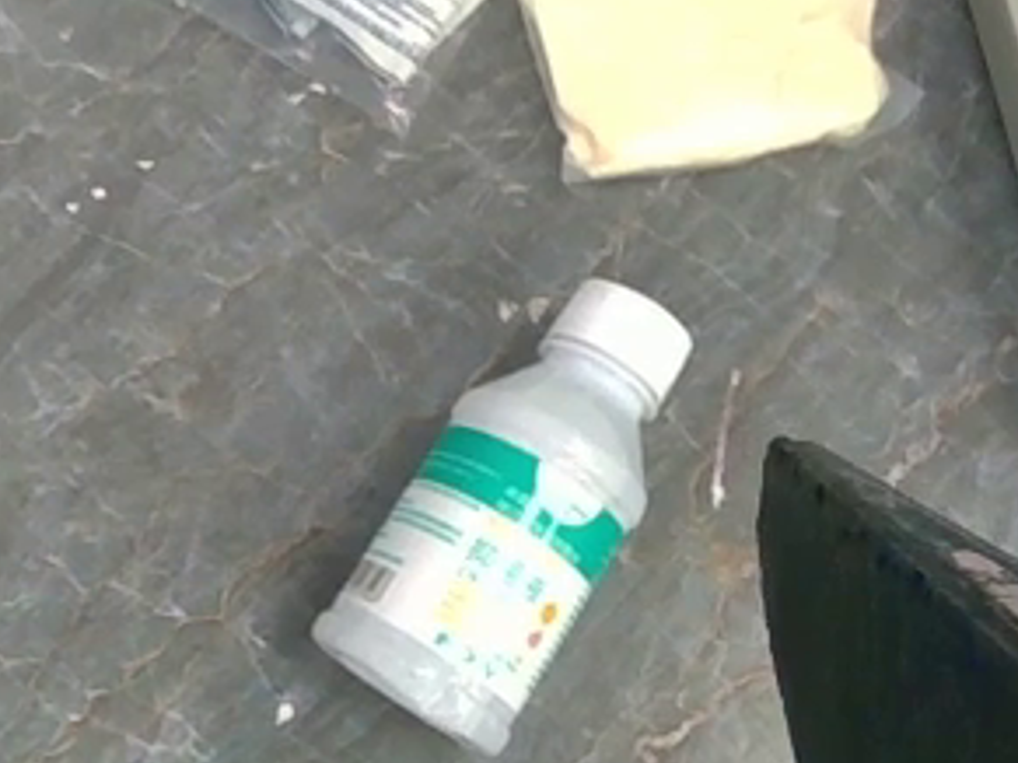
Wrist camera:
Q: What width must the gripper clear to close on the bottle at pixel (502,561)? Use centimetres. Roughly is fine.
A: Roughly 4 centimetres
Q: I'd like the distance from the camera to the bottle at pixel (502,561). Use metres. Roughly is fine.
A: Roughly 0.30 metres
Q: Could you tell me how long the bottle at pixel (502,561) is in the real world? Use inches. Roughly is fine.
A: Roughly 4 inches
